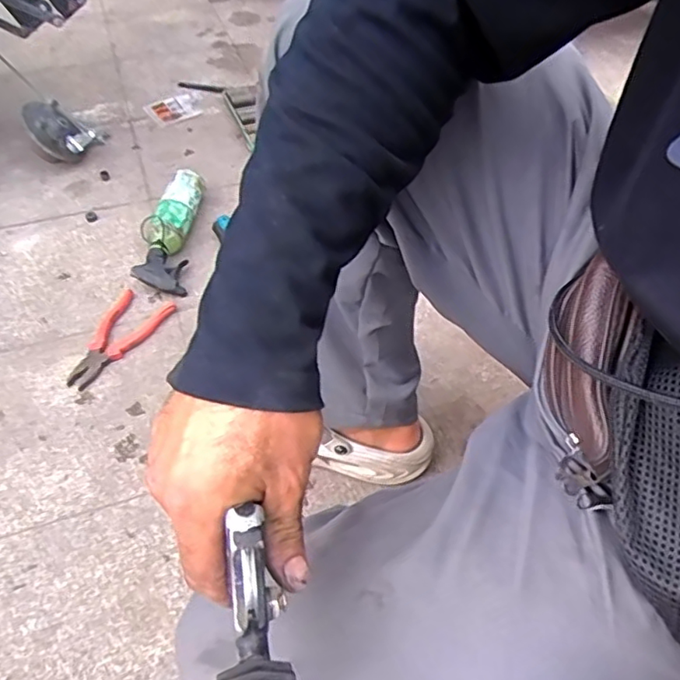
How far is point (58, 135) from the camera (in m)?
1.100
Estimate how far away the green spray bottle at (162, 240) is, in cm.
101.2
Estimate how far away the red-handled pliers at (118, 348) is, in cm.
87.7
